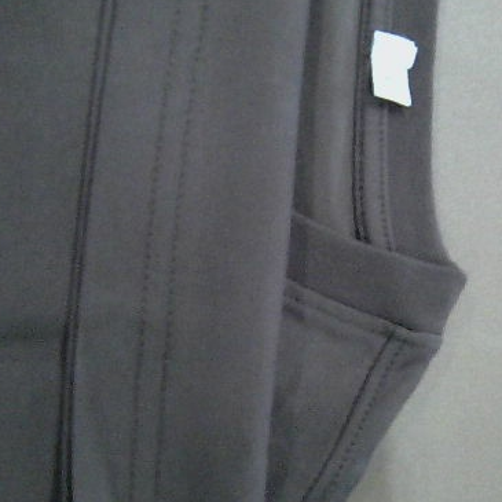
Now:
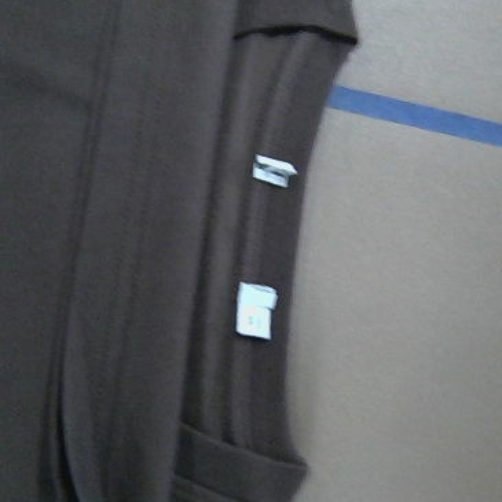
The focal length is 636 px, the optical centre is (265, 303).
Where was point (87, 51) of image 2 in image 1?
out of view
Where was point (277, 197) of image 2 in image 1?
out of view
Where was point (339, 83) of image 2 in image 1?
out of view
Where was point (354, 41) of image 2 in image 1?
out of view
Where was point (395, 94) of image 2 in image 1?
out of view
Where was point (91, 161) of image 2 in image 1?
out of view
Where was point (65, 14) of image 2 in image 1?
out of view
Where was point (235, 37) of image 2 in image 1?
out of view
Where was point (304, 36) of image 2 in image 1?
out of view
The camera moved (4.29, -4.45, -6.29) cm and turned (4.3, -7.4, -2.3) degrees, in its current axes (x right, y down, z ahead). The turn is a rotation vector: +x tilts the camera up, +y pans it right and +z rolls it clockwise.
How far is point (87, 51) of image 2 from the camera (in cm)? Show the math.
Match in image 1: out of view, so can't triangulate
Estimated depth ~ 23.4 cm
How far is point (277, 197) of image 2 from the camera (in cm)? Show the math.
Match in image 1: out of view, so can't triangulate
Estimated depth ~ 24.2 cm
